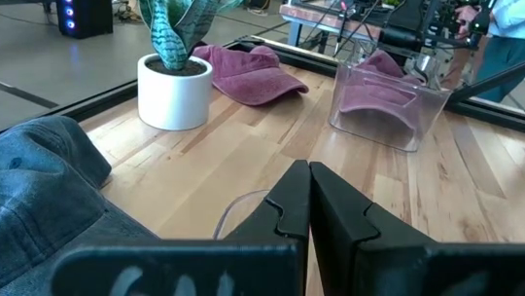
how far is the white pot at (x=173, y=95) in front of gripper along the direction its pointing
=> 28.7 centimetres
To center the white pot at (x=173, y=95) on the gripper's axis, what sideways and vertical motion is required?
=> left: 15.2 centimetres; down: 4.6 centimetres
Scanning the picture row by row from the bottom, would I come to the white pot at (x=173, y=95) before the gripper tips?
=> no
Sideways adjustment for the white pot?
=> left: 15.2 centimetres
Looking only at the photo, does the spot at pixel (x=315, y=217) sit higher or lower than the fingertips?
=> lower
